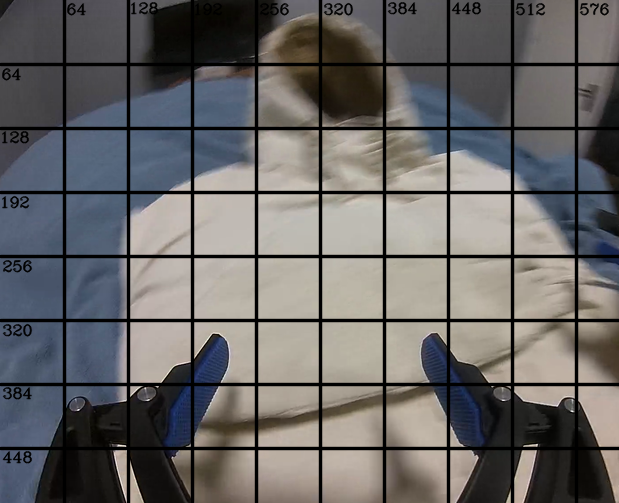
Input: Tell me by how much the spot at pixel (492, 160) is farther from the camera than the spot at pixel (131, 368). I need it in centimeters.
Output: ~28.5 centimeters
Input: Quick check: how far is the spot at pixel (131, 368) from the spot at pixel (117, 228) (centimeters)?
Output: ~20.2 centimeters
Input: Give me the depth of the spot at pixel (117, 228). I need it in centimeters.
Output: ~27.6 centimeters
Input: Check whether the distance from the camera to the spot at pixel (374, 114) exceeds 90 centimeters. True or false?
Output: false
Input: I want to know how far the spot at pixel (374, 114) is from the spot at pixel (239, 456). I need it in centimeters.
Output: ~46.7 centimeters
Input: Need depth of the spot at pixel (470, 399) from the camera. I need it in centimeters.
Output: ~6.2 centimeters
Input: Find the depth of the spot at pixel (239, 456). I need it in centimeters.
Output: ~12.9 centimeters
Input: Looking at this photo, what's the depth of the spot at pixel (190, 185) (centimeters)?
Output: ~31.6 centimeters
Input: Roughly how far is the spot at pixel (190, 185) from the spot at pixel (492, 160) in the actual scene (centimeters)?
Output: ~52.6 centimeters
